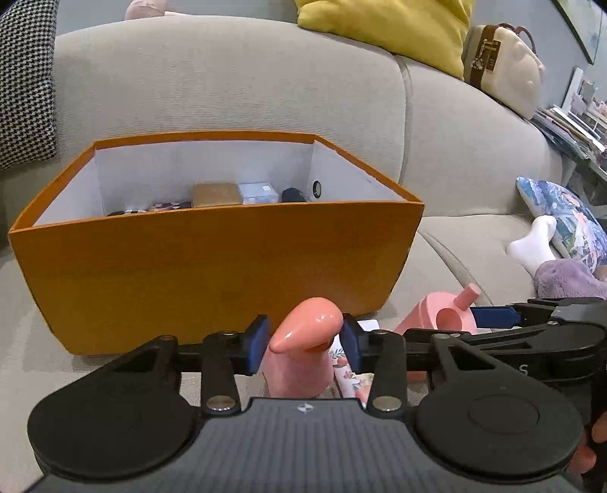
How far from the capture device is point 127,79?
9.83 inches

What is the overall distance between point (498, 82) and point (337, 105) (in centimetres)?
52.7

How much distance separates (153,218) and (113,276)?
48mm

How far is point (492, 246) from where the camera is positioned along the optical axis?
1.500ft

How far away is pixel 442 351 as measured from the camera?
81 mm

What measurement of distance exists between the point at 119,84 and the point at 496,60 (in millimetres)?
805

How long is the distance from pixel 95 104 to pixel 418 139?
1.654ft

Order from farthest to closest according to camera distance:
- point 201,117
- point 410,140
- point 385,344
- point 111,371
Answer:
point 410,140
point 201,117
point 385,344
point 111,371

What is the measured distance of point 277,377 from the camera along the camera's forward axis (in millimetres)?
154

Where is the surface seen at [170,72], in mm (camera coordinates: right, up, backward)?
(-165, 222, -270)

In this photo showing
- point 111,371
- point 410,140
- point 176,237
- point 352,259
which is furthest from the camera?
point 410,140

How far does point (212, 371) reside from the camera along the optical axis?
73mm

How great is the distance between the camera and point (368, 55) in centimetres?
37.0

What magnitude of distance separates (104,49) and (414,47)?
0.510 m

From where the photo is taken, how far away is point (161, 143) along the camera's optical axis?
28.8 cm

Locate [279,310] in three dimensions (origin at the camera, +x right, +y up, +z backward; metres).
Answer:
(-0.019, -0.045, -0.213)

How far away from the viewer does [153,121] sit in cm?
28.4

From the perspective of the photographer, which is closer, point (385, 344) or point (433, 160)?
point (385, 344)

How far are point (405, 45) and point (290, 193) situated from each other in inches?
14.24

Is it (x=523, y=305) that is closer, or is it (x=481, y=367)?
(x=481, y=367)

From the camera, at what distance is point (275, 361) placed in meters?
0.152

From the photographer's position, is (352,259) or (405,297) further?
(405,297)

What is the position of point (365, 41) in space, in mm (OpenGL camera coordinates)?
(104, 359, -379)
